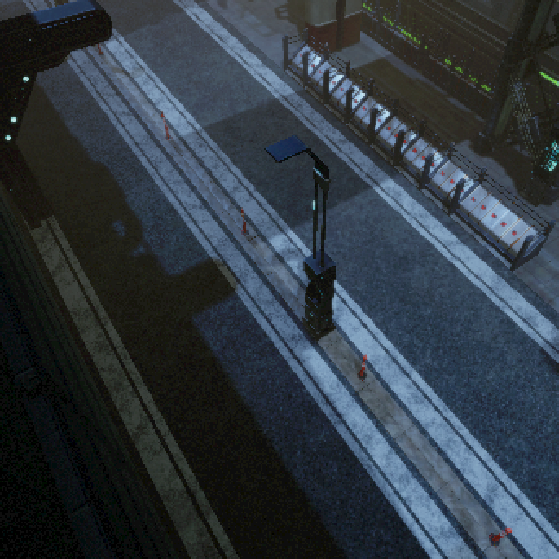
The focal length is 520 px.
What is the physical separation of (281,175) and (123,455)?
31.8ft

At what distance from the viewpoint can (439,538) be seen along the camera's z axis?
9492mm

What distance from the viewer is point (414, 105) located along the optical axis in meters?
17.0

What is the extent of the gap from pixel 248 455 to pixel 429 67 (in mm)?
14234

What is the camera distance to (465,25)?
17.2 metres

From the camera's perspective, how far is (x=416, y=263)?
519 inches

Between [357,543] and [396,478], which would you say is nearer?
[357,543]

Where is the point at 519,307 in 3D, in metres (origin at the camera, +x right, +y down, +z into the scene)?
(5.88, 0.67, 12.27)

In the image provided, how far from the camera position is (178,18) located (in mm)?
20688

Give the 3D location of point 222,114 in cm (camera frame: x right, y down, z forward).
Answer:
(-178, -536, 1704)

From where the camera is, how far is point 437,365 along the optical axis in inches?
453

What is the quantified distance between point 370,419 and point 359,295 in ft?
10.2

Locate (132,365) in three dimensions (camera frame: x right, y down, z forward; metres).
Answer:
(-3.18, 1.89, 11.91)

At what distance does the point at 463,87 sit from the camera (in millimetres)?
16663

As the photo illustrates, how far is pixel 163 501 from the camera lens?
10.2 meters

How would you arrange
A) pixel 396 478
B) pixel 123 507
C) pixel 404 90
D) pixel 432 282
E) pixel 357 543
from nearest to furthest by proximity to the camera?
pixel 123 507, pixel 357 543, pixel 396 478, pixel 432 282, pixel 404 90

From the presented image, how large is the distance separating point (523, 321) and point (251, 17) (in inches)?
626

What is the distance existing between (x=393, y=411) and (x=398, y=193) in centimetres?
656

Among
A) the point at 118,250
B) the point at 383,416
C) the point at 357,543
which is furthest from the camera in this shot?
the point at 118,250

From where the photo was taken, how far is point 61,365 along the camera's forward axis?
6534 mm

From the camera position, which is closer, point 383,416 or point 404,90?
point 383,416

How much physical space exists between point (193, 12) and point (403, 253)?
14.2m
